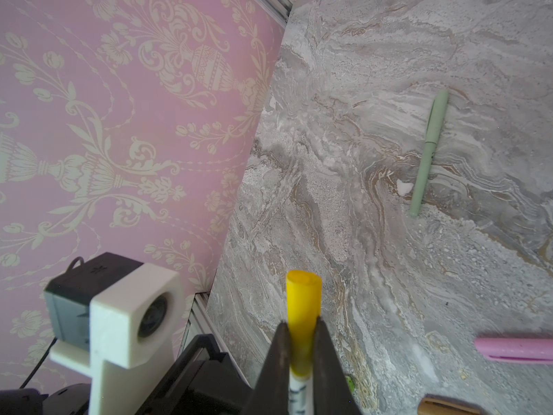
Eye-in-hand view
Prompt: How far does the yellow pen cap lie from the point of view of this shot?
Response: I'd say 8.2 cm.

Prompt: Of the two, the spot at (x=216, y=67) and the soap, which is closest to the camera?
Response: This photo doesn't show any soap.

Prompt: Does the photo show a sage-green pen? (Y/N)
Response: Y.

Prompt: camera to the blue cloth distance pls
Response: This photo doesn't show any blue cloth.

